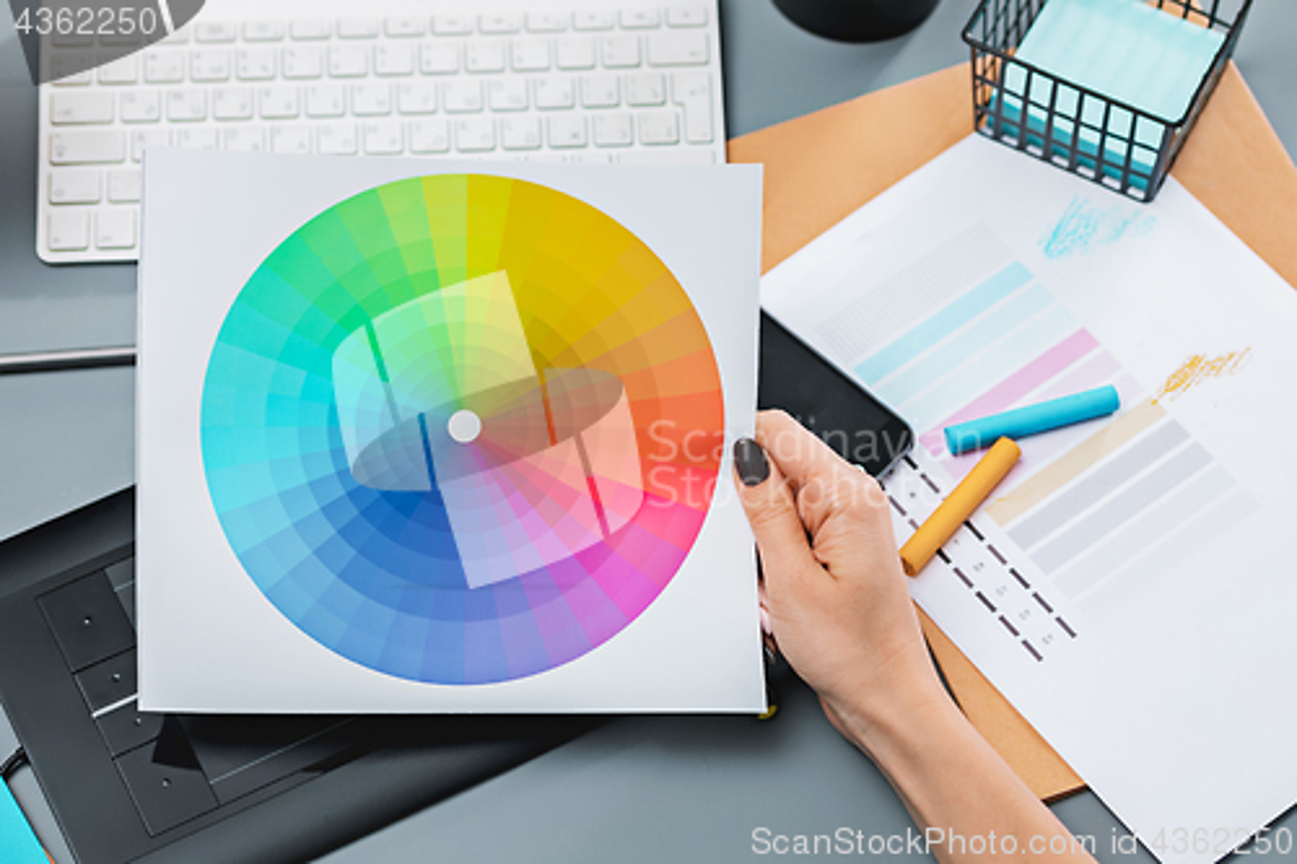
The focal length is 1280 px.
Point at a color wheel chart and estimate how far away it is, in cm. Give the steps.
Pixel: (463, 429)
Edge pixels: (203, 455), (722, 398)
Size in the image = √((722 − 203)² + (455 − 398)²) = 522 px
Real size ≈ 19.1 cm
Depth = focal length × real size / size in the image = 1280 × 19.1 / 522 = 46.8 cm
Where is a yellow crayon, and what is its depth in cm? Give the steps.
Pixel: (958, 507)
Edge pixels: (904, 566), (1012, 442)
Size in the image = √((1012 − 904)² + (566 − 442)²) = 164 px
Real size ≈ 6.3 cm
Depth = focal length × real size / size in the image = 1280 × 6.3 / 164 = 49.2 cm
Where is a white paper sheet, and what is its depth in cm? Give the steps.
Pixel: (377, 504)
Edge pixels: (138, 426), (750, 432)
Size in the image = √((750 − 138)² + (432 − 426)²) = 612 px
Real size ≈ 22.3 cm
Depth = focal length × real size / size in the image = 1280 × 22.3 / 612 = 46.6 cm
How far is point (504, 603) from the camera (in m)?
0.469
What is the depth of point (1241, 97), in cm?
52.7
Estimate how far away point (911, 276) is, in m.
0.516
